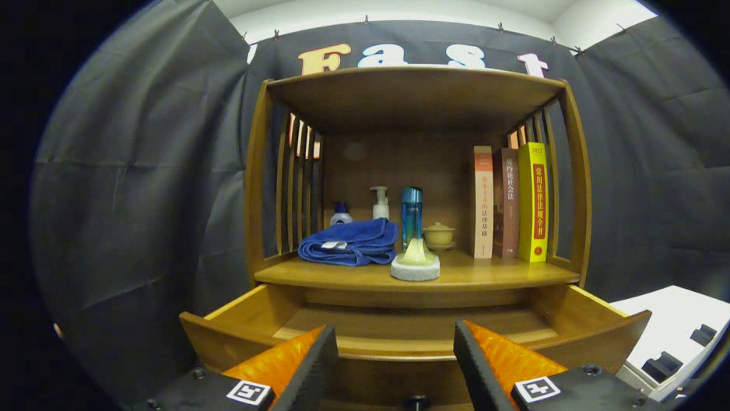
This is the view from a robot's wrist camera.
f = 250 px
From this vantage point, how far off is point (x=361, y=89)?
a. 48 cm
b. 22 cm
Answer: a
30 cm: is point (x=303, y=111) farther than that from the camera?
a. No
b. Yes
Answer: b
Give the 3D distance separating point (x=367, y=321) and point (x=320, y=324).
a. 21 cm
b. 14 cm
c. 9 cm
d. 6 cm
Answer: c
